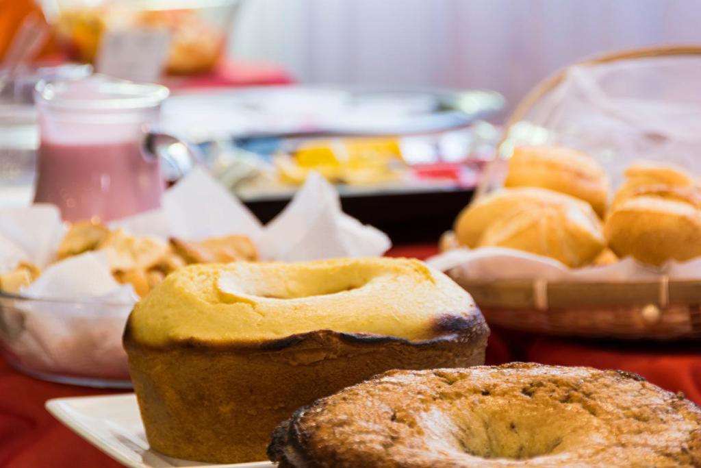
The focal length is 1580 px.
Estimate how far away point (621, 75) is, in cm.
162.8
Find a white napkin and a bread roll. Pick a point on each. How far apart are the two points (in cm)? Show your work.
White napkin: at (318, 229), depth ≈ 129.1 cm
Bread roll: at (533, 225), depth ≈ 132.8 cm
Difference across the image ≈ 18.0 cm
Depth difference = 132.8 − 129.1 = 3.7 cm
Distance = √(difference across the image² + depth difference²) = √(18.0² + 3.7²) = 18.4 cm
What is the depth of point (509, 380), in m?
0.890
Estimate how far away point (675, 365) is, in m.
1.224
